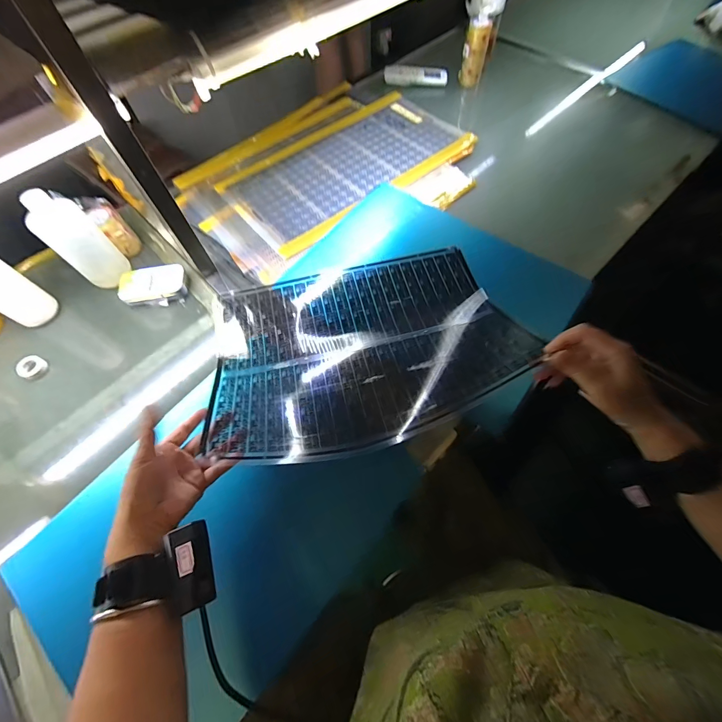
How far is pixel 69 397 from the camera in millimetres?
559

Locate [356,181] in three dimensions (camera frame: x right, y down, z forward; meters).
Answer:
(-0.010, -0.375, 0.709)

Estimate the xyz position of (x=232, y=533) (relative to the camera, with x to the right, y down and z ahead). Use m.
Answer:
(-0.166, 0.223, 0.440)

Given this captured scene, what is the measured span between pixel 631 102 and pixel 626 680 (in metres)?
1.055

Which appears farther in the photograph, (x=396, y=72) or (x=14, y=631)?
(x=396, y=72)

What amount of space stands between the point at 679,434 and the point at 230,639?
0.534m

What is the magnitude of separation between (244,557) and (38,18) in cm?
59.7

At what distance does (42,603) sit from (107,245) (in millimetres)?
518

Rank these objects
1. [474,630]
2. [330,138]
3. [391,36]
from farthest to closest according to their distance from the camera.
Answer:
1. [391,36]
2. [330,138]
3. [474,630]

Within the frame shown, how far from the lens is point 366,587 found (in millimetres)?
486

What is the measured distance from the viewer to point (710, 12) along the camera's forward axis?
823 mm

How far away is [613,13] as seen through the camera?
113.1cm

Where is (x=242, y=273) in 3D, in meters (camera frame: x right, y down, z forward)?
(-0.218, -0.159, 0.623)

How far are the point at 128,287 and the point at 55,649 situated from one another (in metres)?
0.502

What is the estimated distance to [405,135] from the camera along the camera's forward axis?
77.4 cm

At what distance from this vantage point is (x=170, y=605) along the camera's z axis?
0.303m

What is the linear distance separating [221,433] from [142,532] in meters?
0.125

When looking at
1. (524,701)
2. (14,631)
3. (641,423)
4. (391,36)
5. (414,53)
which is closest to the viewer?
(524,701)

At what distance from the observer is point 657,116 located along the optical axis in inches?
27.50

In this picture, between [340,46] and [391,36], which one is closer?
[340,46]

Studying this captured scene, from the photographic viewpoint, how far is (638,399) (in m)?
0.351

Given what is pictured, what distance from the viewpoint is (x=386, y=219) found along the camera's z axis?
26.17 inches

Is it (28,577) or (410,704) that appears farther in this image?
(28,577)
